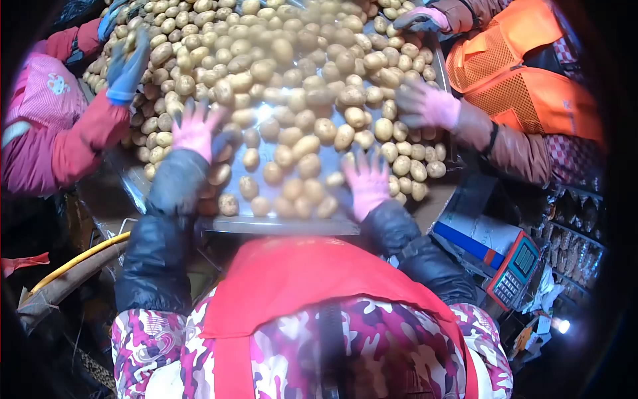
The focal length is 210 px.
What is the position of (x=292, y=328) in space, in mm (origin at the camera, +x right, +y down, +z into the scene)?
(-11, 99, 133)

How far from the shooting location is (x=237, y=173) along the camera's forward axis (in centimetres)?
46.1

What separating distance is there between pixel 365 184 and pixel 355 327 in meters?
0.332

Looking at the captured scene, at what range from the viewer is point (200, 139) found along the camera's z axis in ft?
1.100

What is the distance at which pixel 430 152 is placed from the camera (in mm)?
470

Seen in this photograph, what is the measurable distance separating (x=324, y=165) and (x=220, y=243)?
46.7 cm

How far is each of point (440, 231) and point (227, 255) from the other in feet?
3.209

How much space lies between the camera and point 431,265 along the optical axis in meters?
0.290

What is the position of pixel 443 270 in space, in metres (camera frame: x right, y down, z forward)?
(0.228, 0.123, 0.272)

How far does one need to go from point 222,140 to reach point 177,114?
0.117 m

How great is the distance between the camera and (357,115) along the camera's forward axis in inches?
16.16

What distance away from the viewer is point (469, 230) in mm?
758

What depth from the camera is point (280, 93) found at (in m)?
0.400

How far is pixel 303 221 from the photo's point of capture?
0.465m

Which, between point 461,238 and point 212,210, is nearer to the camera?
point 212,210

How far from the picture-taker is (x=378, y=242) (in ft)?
1.219

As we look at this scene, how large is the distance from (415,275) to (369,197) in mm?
186

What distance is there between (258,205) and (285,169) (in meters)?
0.100

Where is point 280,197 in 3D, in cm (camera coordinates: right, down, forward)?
(-5.9, 0.1, 45.6)
